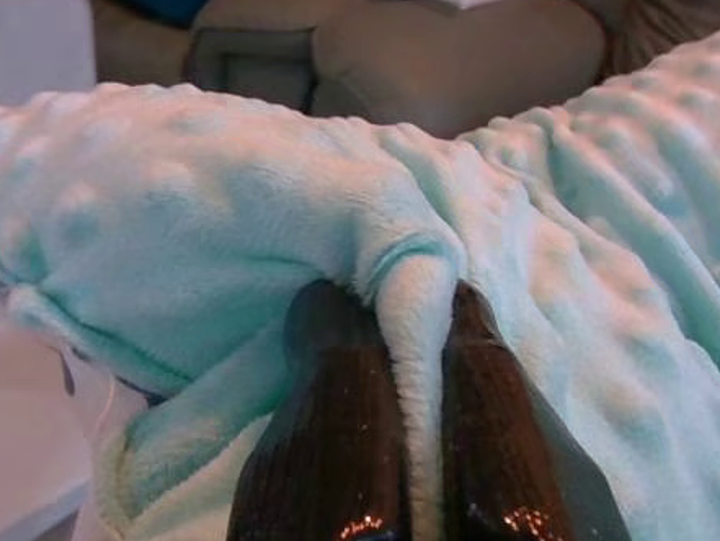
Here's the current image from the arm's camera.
- Distance of the spot at column 309, row 61 from the lens?
- 36.3 inches
- From the camera, how far is the spot at column 258, row 389?
- 4.4 inches
- Report the depth value at the spot at column 680, row 237.
- 5.9 inches
- How far from the camera would you say the spot at column 159, row 160 is?
- 4.6 inches
